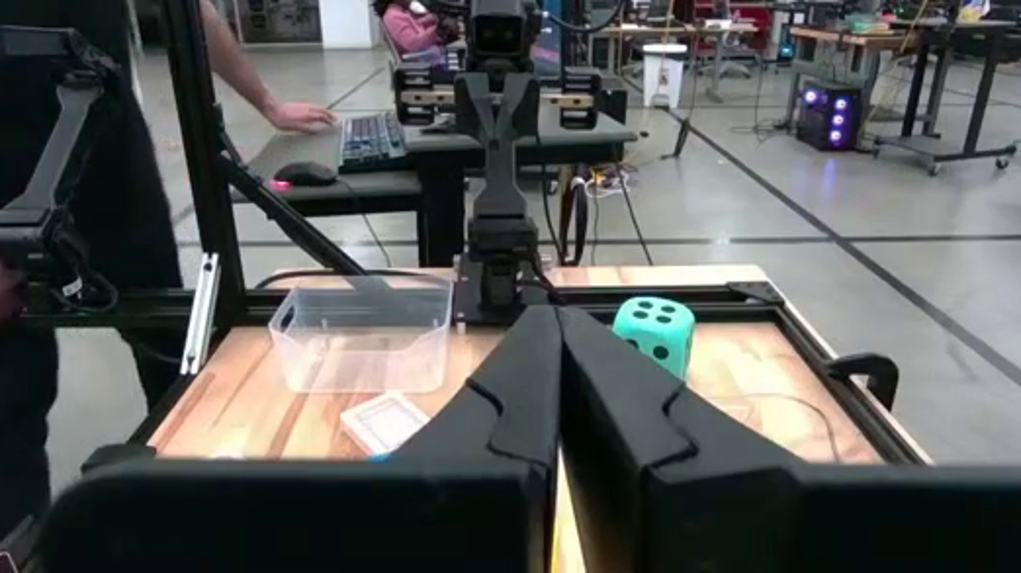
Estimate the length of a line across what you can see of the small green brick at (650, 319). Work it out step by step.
Physical span ~ 7.4 cm
Opposite edges: (626, 303), (689, 347)
Span in pixels = sqrt((689 - 626)**2 + (347 - 303)**2) = 77 px
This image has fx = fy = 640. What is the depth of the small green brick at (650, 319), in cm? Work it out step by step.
Depth = focal length * physical span / span in pixels = 640 * 7.4 / 77 = 61.5 cm
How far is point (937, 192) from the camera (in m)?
3.817
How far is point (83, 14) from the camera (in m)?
0.841
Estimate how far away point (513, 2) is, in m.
0.539
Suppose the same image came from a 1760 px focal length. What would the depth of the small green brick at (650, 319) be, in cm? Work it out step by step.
Depth = focal length * physical span / span in pixels = 1760 * 7.4 / 77 = 169.1 cm
